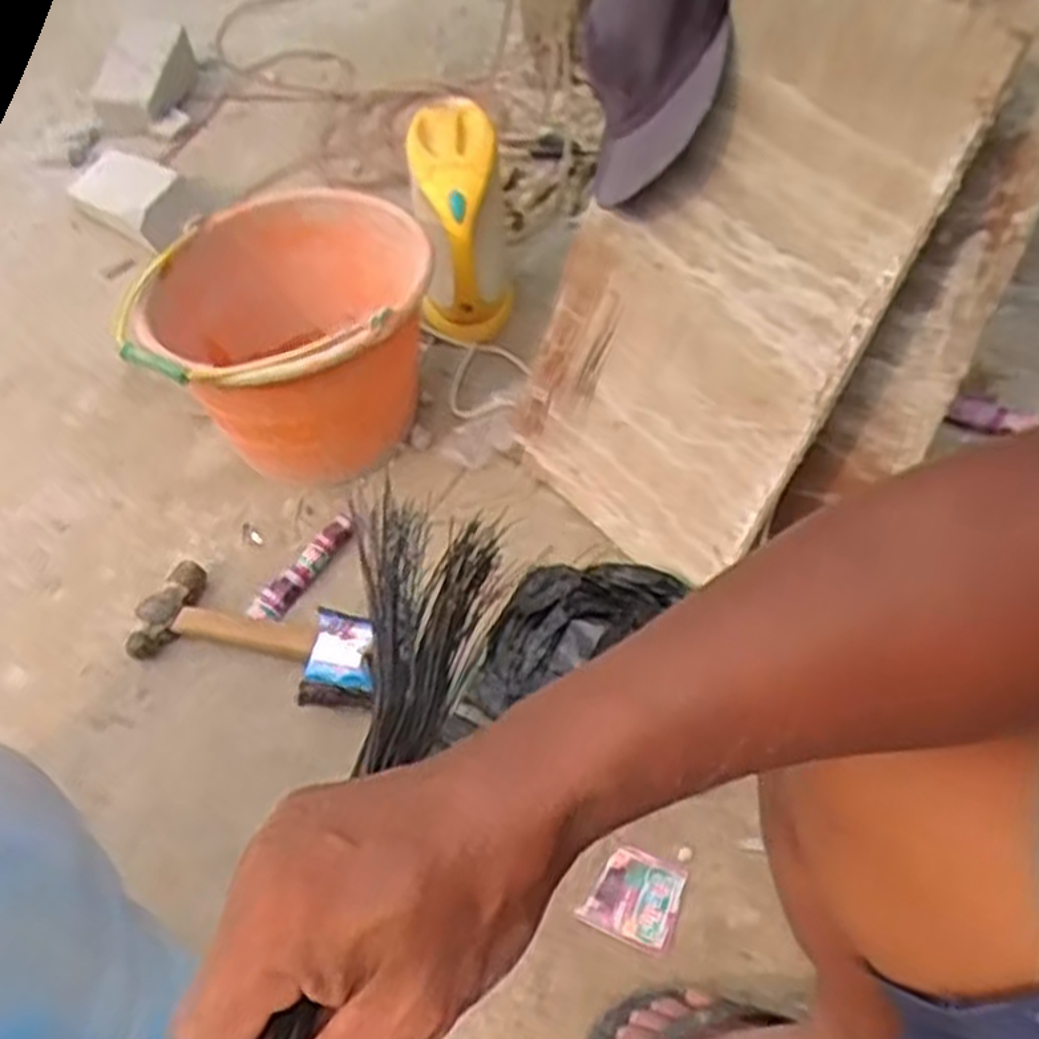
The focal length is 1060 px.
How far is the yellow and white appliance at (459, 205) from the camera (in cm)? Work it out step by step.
Edges: (446, 97), (471, 344)
Actual span ≈ 30.9 cm
Span in the image = sqrt((471 - 446)^2 + (344 - 97)^2) = 248 px
Depth = focal length * actual span / span in the image = 1060 * 30.9 / 248 = 132.1 cm
